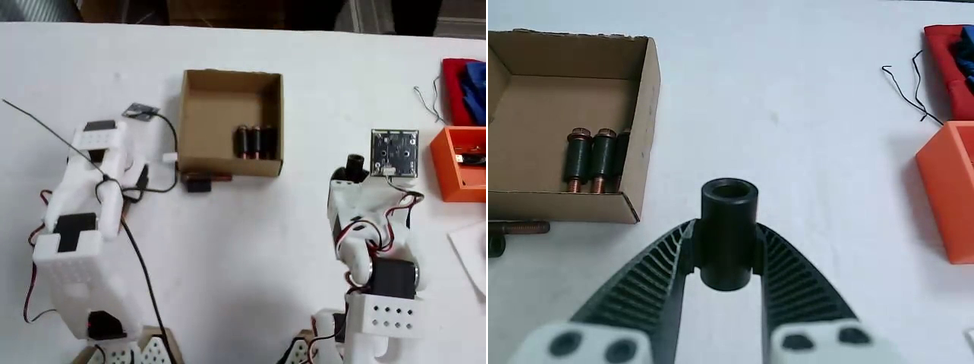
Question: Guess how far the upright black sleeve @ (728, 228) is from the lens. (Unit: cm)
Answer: roughly 12.2 cm

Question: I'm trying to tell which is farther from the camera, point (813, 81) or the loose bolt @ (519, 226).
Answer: point (813, 81)

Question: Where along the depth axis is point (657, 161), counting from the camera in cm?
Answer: roughly 30.0 cm

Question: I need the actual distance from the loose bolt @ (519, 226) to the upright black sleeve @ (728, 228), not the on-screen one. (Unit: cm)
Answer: roughly 21.0 cm

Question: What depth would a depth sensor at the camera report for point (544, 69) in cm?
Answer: roughly 32.5 cm

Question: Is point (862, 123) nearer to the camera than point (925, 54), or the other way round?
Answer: point (862, 123)

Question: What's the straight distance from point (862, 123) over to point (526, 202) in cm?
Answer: roughly 29.8 cm

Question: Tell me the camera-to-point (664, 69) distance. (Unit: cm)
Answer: roughly 35.7 cm

